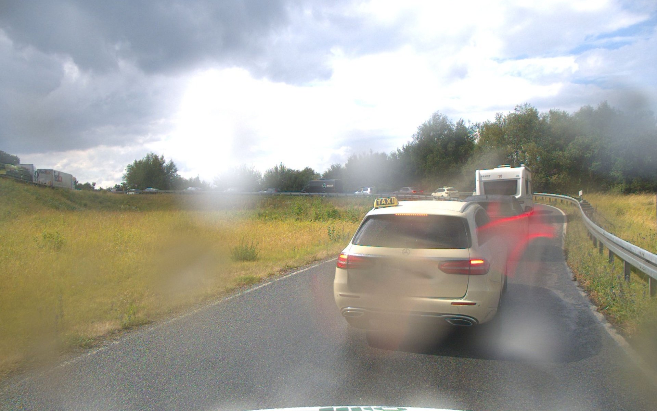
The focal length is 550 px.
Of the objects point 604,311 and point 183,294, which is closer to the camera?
point 604,311

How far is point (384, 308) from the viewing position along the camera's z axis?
5594 millimetres

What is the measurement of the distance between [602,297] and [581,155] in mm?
63583

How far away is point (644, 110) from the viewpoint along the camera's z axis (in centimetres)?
6904

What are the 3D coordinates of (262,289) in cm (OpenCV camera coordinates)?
(-122, 143, 954)

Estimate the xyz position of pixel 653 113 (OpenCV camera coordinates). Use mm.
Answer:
(39610, -10406, 68426)

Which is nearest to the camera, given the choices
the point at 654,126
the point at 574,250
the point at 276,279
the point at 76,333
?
the point at 76,333

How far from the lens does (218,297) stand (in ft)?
29.0

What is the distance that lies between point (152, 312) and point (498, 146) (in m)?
70.6

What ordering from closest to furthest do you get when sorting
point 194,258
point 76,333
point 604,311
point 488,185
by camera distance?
point 76,333, point 604,311, point 194,258, point 488,185

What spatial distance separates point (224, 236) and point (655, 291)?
14.8 m

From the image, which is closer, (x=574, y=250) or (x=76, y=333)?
(x=76, y=333)

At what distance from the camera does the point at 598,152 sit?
63.6 m

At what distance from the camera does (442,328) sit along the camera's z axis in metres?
5.39

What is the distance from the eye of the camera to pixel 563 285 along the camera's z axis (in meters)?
9.46

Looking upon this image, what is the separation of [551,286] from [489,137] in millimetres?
67912

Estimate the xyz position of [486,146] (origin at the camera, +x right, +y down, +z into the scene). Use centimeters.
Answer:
(1964, -687, 7129)

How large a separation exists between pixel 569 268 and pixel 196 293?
7.55m

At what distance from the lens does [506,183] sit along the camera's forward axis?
26053 millimetres

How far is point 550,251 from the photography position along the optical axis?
14.9m

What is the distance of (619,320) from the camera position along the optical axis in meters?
6.86

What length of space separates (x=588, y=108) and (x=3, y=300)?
7741 centimetres
